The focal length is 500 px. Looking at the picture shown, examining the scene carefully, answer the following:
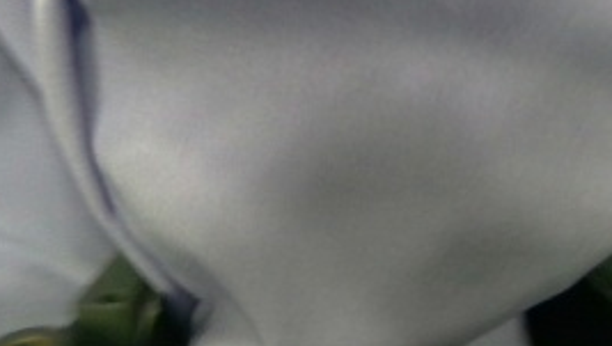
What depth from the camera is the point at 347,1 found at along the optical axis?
6.4 centimetres

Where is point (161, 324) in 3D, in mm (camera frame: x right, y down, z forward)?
(-23, 25, 79)

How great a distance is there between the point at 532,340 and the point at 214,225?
0.064 m

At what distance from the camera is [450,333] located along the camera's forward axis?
7.4 cm

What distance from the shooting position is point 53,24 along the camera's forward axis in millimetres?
72

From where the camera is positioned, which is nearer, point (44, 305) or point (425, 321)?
point (425, 321)

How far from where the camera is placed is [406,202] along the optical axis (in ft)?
0.228

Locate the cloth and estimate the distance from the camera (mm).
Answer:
(397, 143), 67 mm

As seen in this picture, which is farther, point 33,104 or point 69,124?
point 33,104

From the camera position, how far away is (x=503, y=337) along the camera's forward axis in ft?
0.268

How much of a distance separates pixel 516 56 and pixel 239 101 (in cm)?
3.7

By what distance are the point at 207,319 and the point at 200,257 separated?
0.013 m

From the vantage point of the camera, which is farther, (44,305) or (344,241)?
(44,305)

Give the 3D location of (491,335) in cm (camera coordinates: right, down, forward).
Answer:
(3.1, 2.7, 8.1)

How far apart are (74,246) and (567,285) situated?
9.4 centimetres

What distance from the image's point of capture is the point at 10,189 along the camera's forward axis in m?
0.102

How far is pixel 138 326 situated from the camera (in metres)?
0.075

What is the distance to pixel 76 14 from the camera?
72 mm
